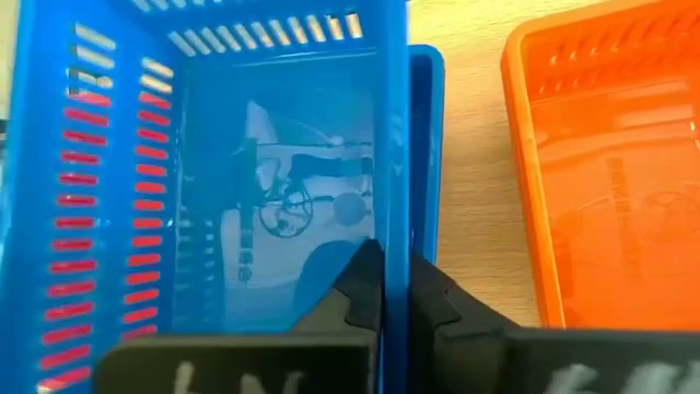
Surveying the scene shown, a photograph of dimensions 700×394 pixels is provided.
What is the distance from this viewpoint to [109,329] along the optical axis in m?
0.148

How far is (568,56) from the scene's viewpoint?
14.8 centimetres

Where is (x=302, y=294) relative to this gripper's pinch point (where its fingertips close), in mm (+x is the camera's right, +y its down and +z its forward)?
(-31, 26, 49)

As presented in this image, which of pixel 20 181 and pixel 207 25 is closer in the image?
pixel 20 181

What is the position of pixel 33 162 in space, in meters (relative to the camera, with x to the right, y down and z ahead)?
(-0.112, -0.012, 0.124)

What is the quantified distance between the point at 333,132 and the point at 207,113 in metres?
0.068

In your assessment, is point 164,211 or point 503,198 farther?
point 503,198

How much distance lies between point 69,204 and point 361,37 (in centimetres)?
13.7

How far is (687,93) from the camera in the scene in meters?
0.169

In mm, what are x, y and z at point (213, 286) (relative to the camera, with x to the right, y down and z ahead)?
(-65, 43, 169)

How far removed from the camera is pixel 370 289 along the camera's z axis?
0.232ft

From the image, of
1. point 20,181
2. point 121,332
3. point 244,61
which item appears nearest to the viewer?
point 20,181

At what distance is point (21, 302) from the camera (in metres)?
0.120

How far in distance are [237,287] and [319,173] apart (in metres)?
0.066

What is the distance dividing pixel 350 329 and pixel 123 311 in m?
0.141

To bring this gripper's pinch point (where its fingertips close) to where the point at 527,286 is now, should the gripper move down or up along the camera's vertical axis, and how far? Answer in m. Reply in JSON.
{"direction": "down", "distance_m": 0.029}

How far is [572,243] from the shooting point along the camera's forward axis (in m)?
0.179

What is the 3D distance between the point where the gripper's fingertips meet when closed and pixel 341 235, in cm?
5.0

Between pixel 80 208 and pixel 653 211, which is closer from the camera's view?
pixel 80 208

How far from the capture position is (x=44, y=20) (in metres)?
0.126

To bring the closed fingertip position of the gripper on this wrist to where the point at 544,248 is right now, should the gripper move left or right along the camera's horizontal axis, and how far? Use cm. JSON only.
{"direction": "right", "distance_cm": 5.8}

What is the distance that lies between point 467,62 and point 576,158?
78 mm

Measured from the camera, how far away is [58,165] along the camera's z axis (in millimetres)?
131

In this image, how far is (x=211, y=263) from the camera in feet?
0.557

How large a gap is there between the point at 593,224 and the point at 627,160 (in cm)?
3.6

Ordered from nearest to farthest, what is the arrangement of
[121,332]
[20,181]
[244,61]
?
[20,181] < [121,332] < [244,61]

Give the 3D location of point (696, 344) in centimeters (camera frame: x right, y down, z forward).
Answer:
(3.4, 1.4, 3.4)
